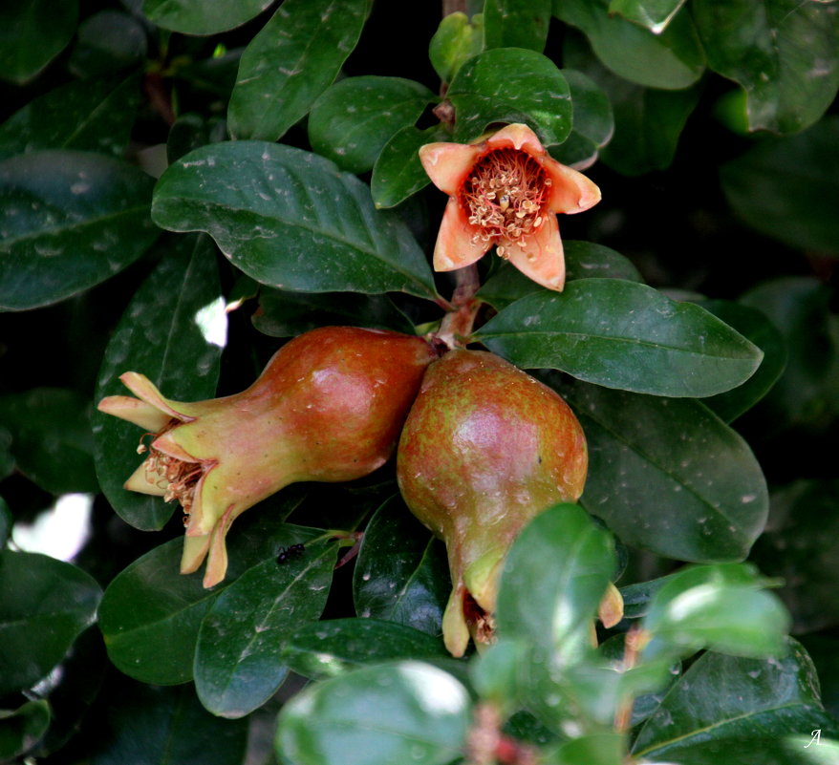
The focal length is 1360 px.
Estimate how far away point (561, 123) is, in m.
0.244
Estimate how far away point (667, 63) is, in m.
0.286
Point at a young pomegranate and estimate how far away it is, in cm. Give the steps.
Pixel: (273, 430)
Edges: (133, 490), (434, 352)
Size in the image = √((434 − 133)² + (490 − 352)²) = 331 px
Actual size ≈ 6.0 cm
Depth = focal length × actual size ÷ size in the image = 1360 × 6.0 ÷ 331 = 24.7 cm
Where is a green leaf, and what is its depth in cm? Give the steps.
Pixel: (162, 359)
Edges: (117, 511), (197, 236)
Size in the image = √((197 − 117)² + (511 − 236)²) = 286 px
Actual size ≈ 5.7 cm
Depth = focal length × actual size ÷ size in the image = 1360 × 5.7 ÷ 286 = 27.1 cm
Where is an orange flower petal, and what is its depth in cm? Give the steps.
Pixel: (541, 255)
Edges: (537, 228), (548, 288)
Size in the image = √((548 − 537)² + (288 − 228)²) = 61 px
Actual size ≈ 1.1 cm
Depth = focal length × actual size ÷ size in the image = 1360 × 1.1 ÷ 61 = 24.5 cm
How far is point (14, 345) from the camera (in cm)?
31.8
